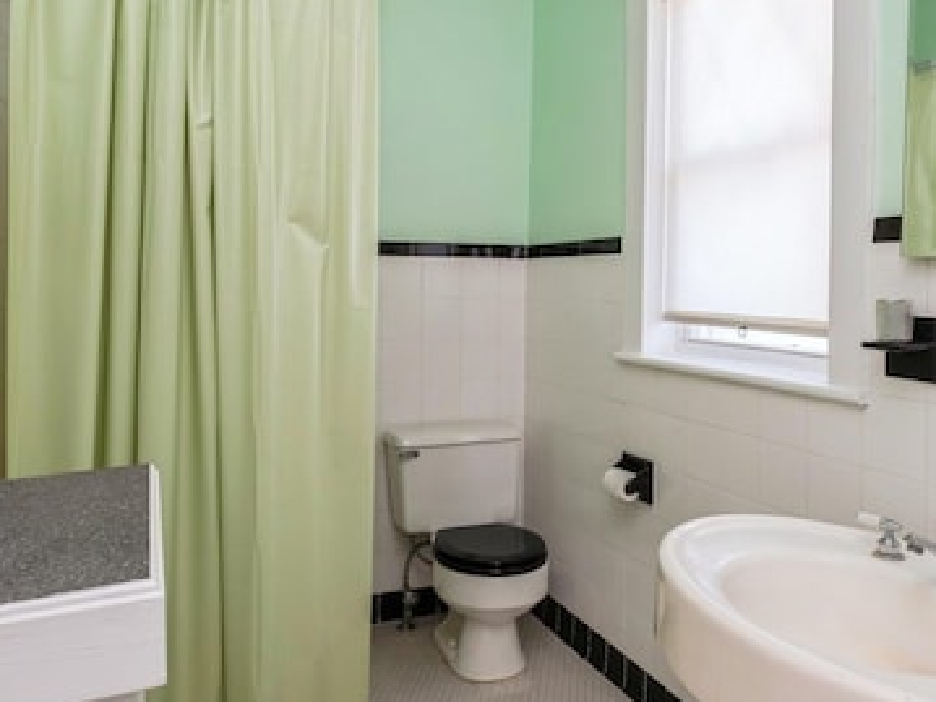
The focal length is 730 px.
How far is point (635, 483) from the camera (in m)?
2.00
